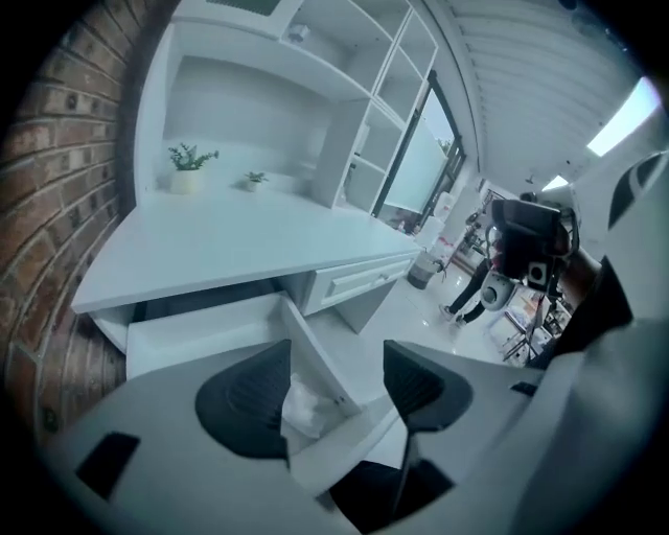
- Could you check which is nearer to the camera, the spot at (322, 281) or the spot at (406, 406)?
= spot at (406, 406)
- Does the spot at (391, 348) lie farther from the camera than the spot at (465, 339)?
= no
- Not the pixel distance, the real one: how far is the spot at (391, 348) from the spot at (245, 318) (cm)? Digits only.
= 35.9
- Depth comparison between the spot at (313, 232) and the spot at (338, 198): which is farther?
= spot at (338, 198)
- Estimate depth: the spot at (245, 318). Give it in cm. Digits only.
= 32.8
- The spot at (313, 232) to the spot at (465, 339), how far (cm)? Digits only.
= 200.3
